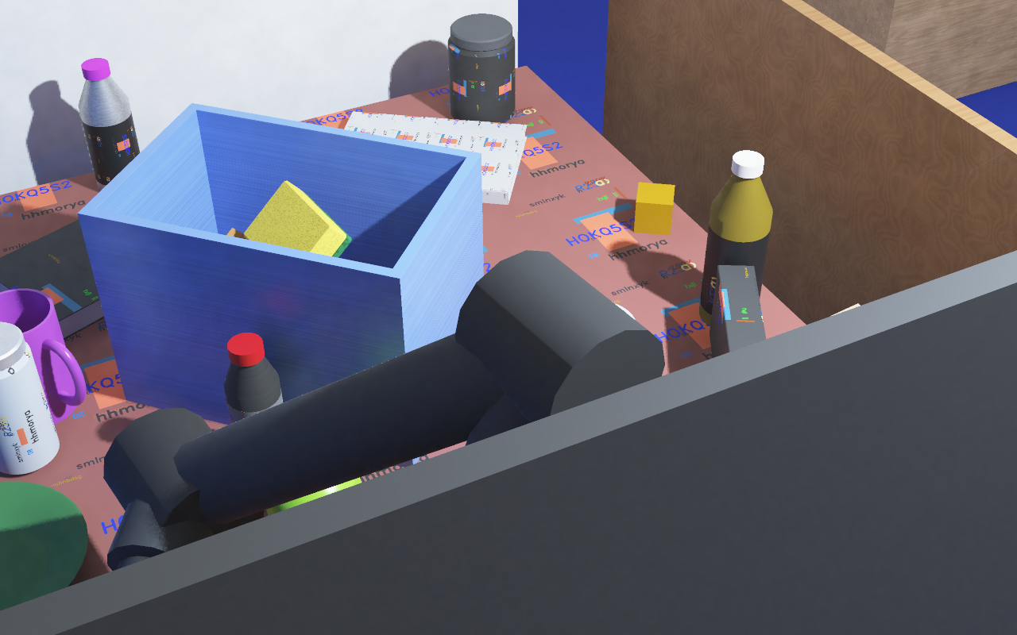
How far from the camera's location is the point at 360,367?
112.2 centimetres

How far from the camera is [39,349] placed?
1.176m

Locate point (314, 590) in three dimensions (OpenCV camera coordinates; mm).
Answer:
(-78, 110, 519)

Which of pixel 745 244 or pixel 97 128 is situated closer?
pixel 745 244

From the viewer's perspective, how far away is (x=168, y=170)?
4.021 feet

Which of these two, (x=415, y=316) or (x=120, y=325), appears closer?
(x=415, y=316)

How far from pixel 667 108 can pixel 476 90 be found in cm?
28.4

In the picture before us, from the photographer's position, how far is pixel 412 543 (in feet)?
1.741

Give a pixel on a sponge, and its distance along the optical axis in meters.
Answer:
(297, 224), 1.150 meters

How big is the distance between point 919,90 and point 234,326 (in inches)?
27.80

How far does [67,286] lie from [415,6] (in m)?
0.616

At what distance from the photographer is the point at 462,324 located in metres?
0.779

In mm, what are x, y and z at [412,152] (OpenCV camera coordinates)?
(-89, -154, 1201)

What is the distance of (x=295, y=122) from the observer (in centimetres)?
123.4

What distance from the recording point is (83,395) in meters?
1.196

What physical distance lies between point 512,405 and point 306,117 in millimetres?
1048

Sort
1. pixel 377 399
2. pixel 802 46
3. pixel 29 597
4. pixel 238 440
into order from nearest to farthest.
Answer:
pixel 377 399 → pixel 238 440 → pixel 29 597 → pixel 802 46

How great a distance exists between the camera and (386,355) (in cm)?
110.2

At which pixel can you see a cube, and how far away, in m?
(654, 208), 1.446 m
